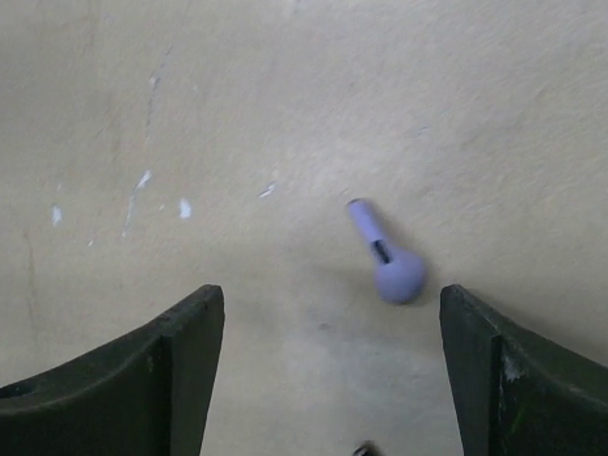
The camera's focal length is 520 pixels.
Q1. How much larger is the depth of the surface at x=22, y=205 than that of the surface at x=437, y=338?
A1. about 8.4cm

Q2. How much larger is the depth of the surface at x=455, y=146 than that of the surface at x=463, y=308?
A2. about 2.1cm

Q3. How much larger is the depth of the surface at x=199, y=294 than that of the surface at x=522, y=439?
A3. about 5.3cm

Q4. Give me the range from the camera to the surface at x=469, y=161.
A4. about 14.3cm

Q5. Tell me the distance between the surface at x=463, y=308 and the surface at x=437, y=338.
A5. about 3.3cm

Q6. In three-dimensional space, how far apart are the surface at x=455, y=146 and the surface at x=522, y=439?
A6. about 8.5cm

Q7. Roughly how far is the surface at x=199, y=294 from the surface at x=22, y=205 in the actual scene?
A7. about 14.4cm

